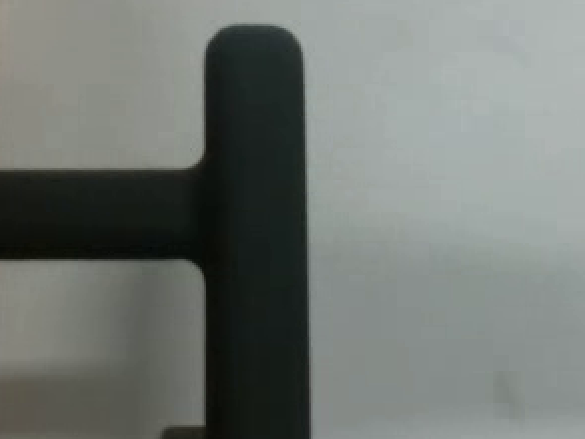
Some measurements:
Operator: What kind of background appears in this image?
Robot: The background is a plain, pale grey surface.
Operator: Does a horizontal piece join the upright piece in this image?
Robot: Yes, it does.
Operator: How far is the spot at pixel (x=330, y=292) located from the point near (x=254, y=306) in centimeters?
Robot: 11.7 cm
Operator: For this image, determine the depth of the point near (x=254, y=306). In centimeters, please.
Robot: 13.8 cm
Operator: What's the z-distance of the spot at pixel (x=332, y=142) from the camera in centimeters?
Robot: 26.1 cm
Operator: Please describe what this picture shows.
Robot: The picture shows a close view of a dark, round-cornered upright bar joined to a horizontal bar on its left, against a plain pale grey background.
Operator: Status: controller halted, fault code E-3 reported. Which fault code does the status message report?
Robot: The reported fault code is E-3.
